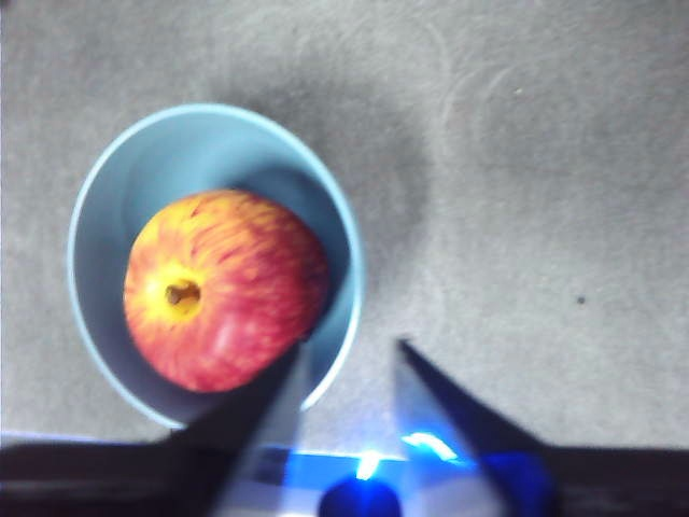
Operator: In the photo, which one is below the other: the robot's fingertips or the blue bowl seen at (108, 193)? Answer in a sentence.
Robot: The robot's fingertips appear below the blue bowl seen at (108, 193) in the photo.
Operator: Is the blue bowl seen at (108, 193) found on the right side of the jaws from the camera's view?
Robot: no
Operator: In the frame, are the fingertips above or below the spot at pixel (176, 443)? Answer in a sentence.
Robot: The fingertips appear above the spot at pixel (176, 443) in the frame.
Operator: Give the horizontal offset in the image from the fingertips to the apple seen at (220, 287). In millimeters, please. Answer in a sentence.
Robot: Centering the tool tip on the apple seen at (220, 287) calls for a sideways translation of 44 mm to the left.
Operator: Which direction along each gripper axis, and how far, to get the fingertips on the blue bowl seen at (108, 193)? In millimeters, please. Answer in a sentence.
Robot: Measured from the fingertips in the gripper frame, the blue bowl seen at (108, 193) lies 97 mm to the left, 26 mm up and 75 mm forward.
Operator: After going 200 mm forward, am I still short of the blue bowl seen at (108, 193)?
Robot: no
